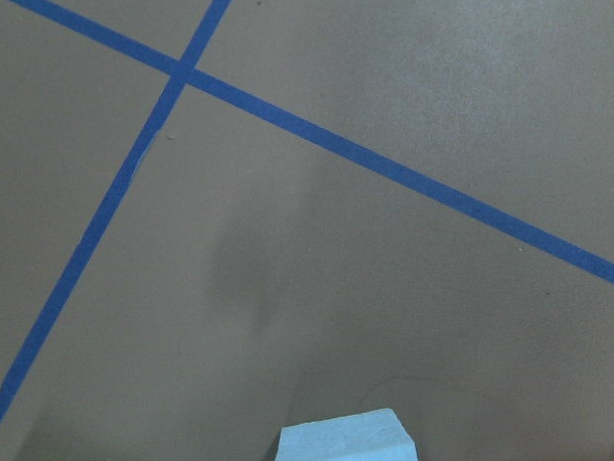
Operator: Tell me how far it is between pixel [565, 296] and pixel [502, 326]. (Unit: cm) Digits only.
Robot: 3.7
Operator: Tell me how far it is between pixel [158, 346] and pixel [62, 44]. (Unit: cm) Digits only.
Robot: 18.4
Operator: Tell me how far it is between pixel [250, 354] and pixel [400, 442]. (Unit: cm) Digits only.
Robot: 9.3
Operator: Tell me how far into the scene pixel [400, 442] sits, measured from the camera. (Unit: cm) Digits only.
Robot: 19.0
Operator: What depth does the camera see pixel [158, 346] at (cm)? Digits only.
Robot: 25.1
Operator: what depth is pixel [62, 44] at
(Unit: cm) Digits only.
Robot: 27.0
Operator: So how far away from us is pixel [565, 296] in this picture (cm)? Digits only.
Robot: 25.0
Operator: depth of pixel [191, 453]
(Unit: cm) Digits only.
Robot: 24.5
